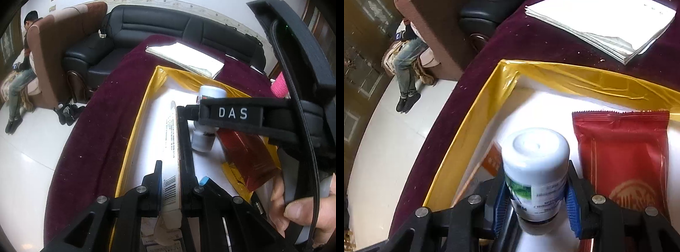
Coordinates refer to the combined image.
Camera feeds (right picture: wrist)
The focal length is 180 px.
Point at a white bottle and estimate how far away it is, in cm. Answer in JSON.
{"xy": [536, 162], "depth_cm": 8.1}
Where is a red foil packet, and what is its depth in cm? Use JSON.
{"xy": [623, 159], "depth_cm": 10.8}
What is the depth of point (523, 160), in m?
0.081
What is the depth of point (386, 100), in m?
1.765
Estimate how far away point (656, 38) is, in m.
0.175
